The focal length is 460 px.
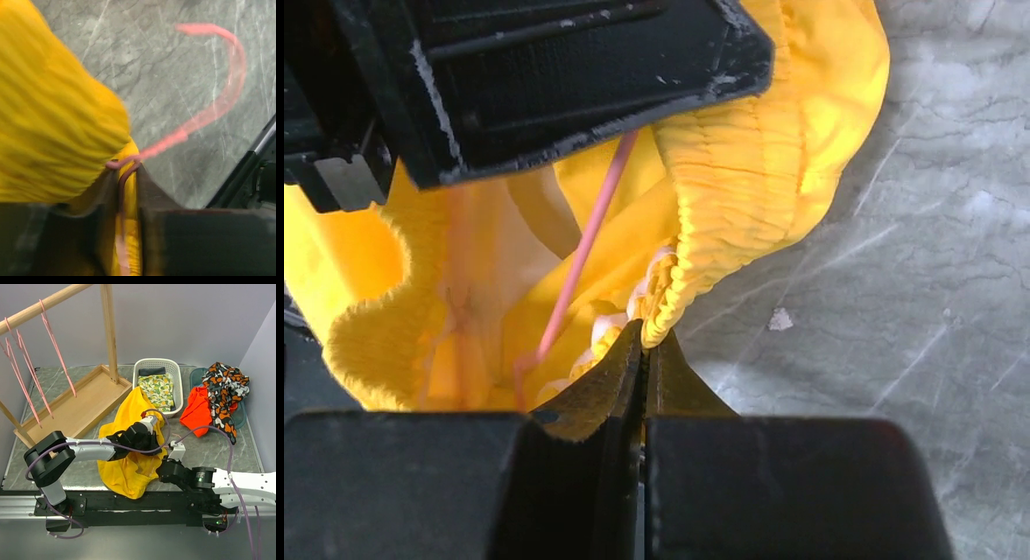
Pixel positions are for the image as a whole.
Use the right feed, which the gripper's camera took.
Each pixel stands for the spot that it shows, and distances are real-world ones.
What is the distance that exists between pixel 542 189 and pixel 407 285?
0.230 ft

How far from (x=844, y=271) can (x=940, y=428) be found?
0.219 ft

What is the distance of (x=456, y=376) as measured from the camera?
17.6 cm

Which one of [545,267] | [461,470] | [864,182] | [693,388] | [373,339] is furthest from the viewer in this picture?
[545,267]

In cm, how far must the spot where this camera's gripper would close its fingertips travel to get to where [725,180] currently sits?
5.6

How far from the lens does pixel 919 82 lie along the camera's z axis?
16.1 cm

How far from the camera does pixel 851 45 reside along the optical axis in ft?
0.45

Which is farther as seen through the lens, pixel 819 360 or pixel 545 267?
pixel 545 267

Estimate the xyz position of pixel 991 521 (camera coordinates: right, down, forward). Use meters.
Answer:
(0.116, 0.087, 0.161)

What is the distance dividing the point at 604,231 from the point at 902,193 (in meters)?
0.12

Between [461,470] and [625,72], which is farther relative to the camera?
[625,72]

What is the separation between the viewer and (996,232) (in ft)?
0.51

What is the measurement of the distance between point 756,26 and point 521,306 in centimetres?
14.7

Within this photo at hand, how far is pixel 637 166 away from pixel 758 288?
0.07m

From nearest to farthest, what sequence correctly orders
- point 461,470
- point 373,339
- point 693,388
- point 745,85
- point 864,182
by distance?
point 461,470
point 693,388
point 745,85
point 373,339
point 864,182

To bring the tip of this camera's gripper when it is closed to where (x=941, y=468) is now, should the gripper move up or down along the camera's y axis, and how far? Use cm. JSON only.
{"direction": "down", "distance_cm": 5.1}

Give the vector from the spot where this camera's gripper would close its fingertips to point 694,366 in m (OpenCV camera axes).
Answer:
(0.017, 0.020, 0.052)

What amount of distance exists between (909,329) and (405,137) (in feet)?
0.55

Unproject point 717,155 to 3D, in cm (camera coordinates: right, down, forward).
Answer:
(1.4, -3.3, 12.3)

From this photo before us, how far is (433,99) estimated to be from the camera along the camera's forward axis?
0.08 metres

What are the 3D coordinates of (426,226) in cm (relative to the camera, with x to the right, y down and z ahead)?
(-8.8, -1.9, 16.7)

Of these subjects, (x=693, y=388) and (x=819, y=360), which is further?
(x=819, y=360)

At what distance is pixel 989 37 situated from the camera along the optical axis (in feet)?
0.50

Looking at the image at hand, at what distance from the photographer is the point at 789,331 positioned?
0.606 ft

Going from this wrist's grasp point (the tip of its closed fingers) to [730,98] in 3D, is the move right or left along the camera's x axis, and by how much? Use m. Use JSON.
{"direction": "right", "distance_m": 0.021}

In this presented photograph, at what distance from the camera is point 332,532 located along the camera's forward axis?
2.9 centimetres

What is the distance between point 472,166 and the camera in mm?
89
